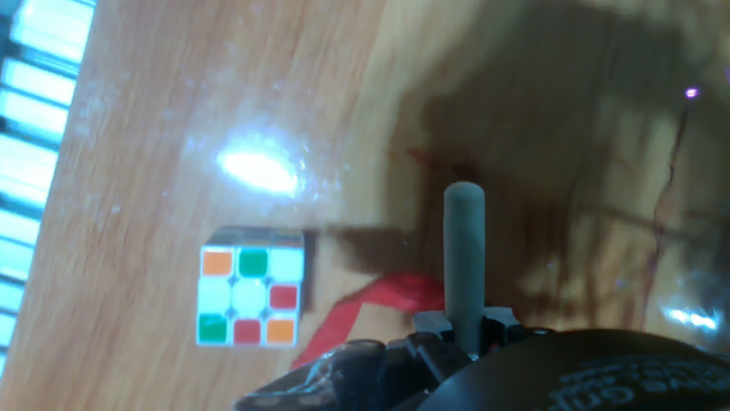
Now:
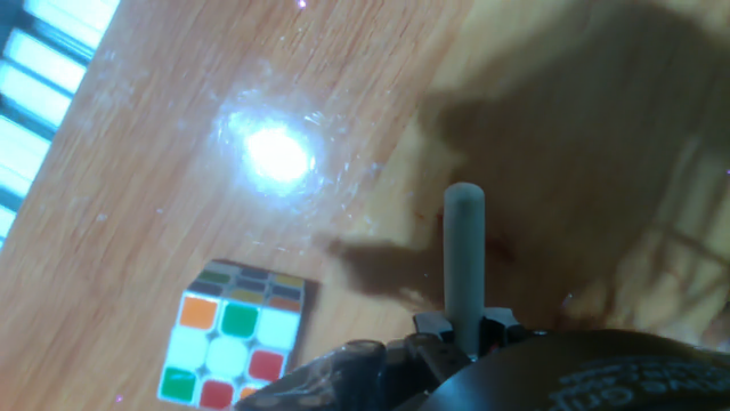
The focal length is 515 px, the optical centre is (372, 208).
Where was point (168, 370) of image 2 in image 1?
[201, 318]
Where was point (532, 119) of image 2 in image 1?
[471, 49]
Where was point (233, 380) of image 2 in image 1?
[258, 315]
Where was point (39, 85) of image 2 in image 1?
[37, 104]
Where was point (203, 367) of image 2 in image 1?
[230, 309]
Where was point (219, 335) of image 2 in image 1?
[239, 278]
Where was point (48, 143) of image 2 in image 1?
[55, 153]
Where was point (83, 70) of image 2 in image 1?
[73, 83]
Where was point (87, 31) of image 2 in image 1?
[68, 48]
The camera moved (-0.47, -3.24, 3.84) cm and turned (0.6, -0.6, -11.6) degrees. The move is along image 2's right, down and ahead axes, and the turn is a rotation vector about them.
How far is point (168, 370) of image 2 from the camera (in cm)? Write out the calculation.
Same point in image 1: (201, 318)
Lens distortion: small
Corrected for the turn = (201, 318) rotated by (-0.6, 0.6, 11.6) degrees = (188, 287)
Disparity in y = 287 - 370 = -83 px
Pixels from centre = 287 - 208 = 79 px
Depth = (focal length * move down - pixels from centre * move ahead) / disparity = (515 * (-3.24) - 79 * 3.84) / (-83) = (-1668.6 - 303.36) / (-83) = -1971.96 / (-83) = 23.8 cm
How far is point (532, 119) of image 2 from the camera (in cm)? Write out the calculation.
Same point in image 1: (471, 49)
Lens distortion: small
Corrected for the turn = (471, 49) rotated by (-0.6, 0.6, 11.6) degrees = (506, 78)
Disparity in y = 78 - 119 = -41 px
Pixels from centre = 78 - 208 = -130 px
Depth = (focal length * move down - pixels from centre * move ahead) / disparity = (515 * (-3.24) - (-130) * 3.84) / (-41) = (-1668.6 - (-499.2)) / (-41) = -1169.4 / (-41) = 28.5 cm
